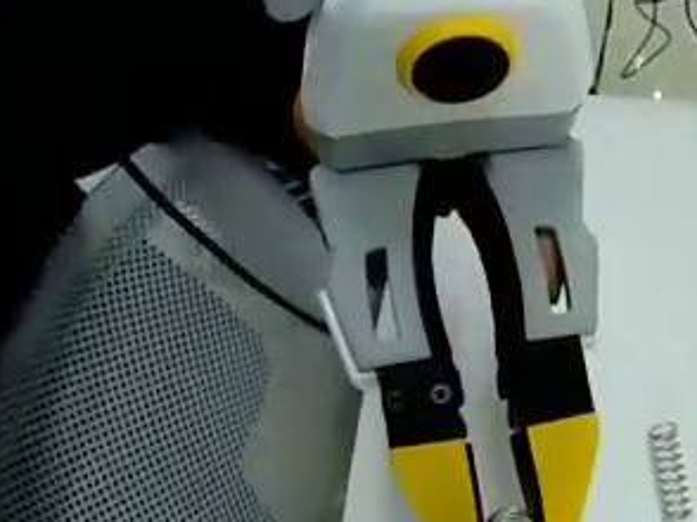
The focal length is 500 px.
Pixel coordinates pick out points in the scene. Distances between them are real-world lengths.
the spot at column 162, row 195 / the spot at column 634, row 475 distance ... 27.2 centimetres.
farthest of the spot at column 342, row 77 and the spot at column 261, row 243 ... The spot at column 261, row 243.
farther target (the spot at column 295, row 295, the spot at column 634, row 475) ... The spot at column 295, row 295.
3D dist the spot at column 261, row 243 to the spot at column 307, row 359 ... 7.4 centimetres.
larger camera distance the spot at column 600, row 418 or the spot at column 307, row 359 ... The spot at column 307, row 359.
